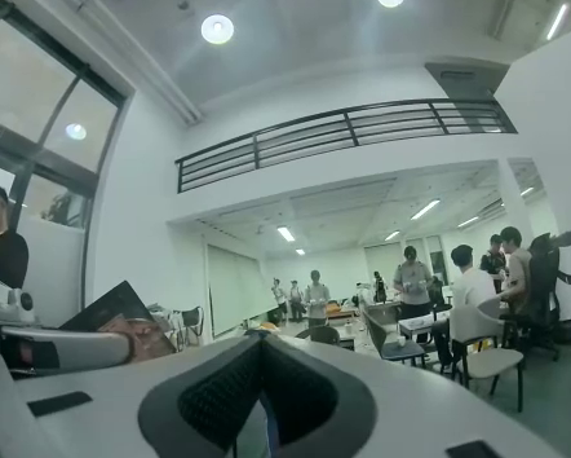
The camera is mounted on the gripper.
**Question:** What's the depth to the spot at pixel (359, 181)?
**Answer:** The range from the camera to the spot at pixel (359, 181) is 284.3 cm.

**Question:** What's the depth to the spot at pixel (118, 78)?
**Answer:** The range from the camera to the spot at pixel (118, 78) is 237.2 cm.

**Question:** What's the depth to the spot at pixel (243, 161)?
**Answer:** The range from the camera to the spot at pixel (243, 161) is 337.0 cm.

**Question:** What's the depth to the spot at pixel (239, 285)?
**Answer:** The range from the camera to the spot at pixel (239, 285) is 571.3 cm.

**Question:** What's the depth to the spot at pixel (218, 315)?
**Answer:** The range from the camera to the spot at pixel (218, 315) is 439.5 cm.

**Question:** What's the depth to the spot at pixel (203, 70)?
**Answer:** The range from the camera to the spot at pixel (203, 70) is 324.4 cm.

